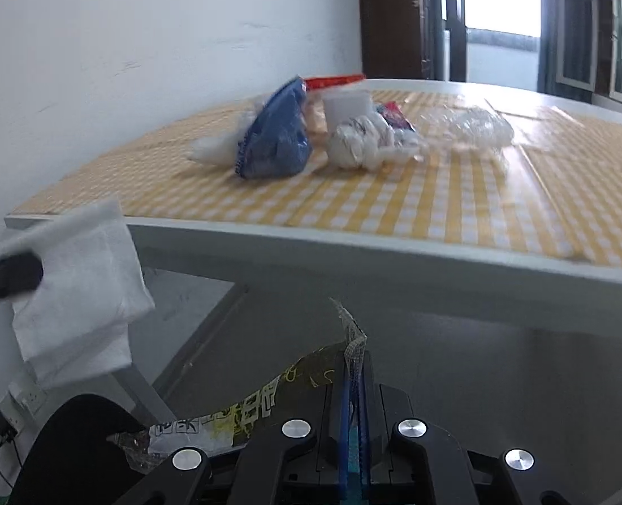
> What's the camera's distance to the spot at pixel x=359, y=395 (centimeters)? Digits only.
9.5
> Of the spot at pixel x=579, y=327 and the spot at pixel x=141, y=227, which has the smaller depth?
spot at pixel x=579, y=327
> Estimate, in the real 3D scene, the distance from the spot at pixel x=359, y=395 to the spot at pixel x=579, y=327. Report lengths in centimeters. Digits only.
17.7
> How far is the spot at pixel x=476, y=115 from where the picture was taken (centimeters)? Digits only.
33.1
> Could you estimate how far the spot at pixel x=321, y=95 is from the camera (centimeters)? Digits only.
38.1
> how far the spot at pixel x=141, y=227 from the spot at pixel x=321, y=95
Report lengths in centimeters. Digits only.
24.8
> What's the depth to the spot at pixel x=248, y=30 (centimeters)? Digits only.
111.2
